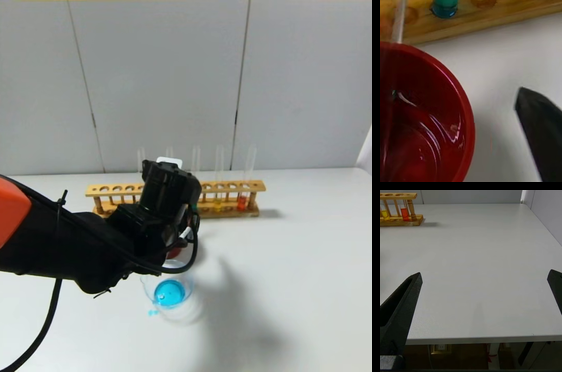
Question: What's the depth of the point at x=495, y=14 in this frame, in centimeters?
Answer: 25.6

Question: What's the distance to the point at x=410, y=104 from the camera position, in centimeters?
Answer: 19.1

Question: The point at x=385, y=59 vs the point at x=466, y=63, which is nearer the lens?
Answer: point at x=385, y=59

Question: What's farther from the viewpoint: the point at x=410, y=47 or the point at x=505, y=160?
Answer: point at x=505, y=160

